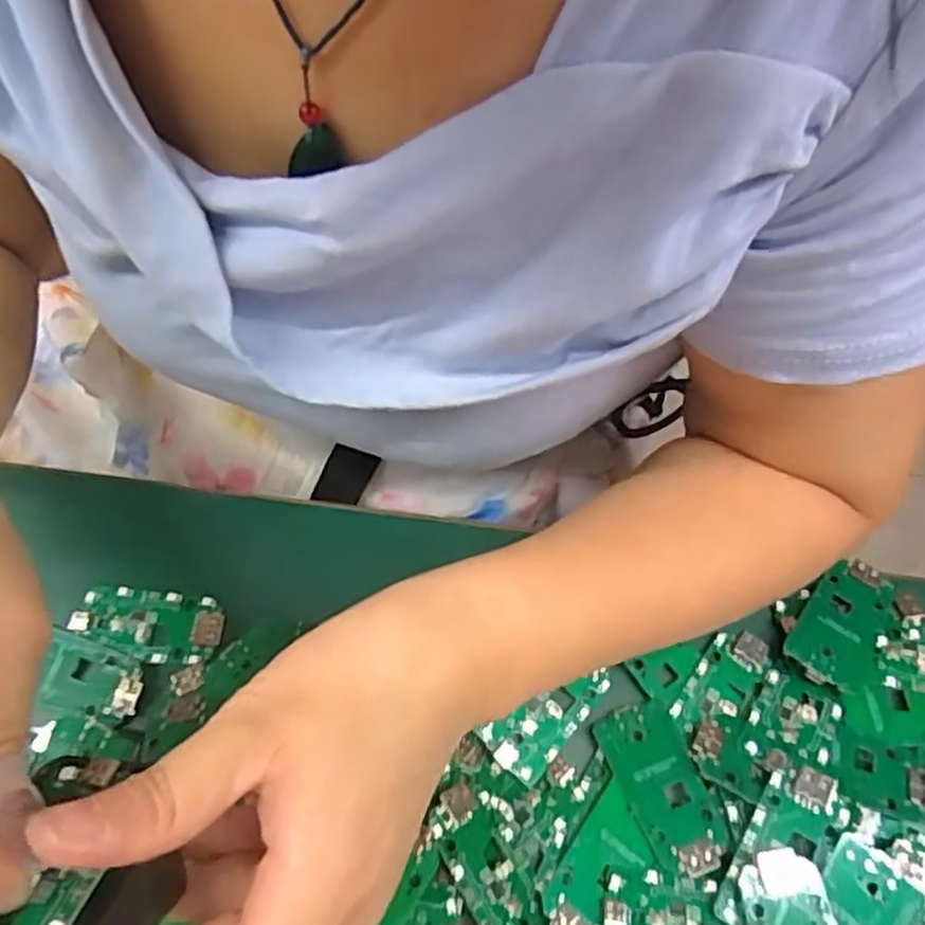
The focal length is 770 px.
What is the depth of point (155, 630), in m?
0.330
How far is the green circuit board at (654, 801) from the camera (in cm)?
30.3
